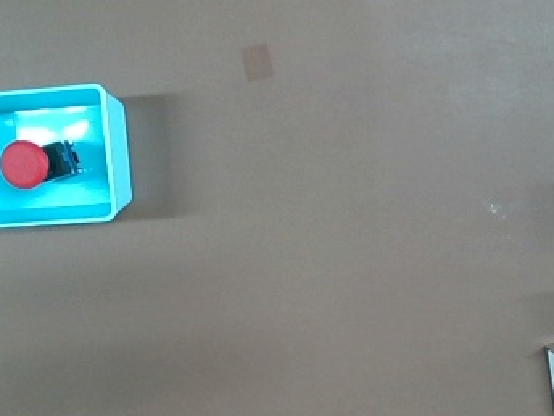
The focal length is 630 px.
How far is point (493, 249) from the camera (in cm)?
55.7
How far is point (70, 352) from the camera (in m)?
0.585
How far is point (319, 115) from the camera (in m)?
0.551
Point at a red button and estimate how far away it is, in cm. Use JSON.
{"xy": [24, 162], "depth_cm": 48.8}
